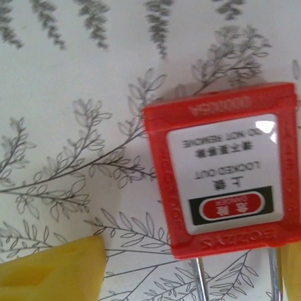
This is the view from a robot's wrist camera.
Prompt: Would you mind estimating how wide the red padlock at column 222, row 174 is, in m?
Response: Somewhere near 0.038 m.

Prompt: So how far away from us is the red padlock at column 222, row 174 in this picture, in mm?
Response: That's 68 mm.

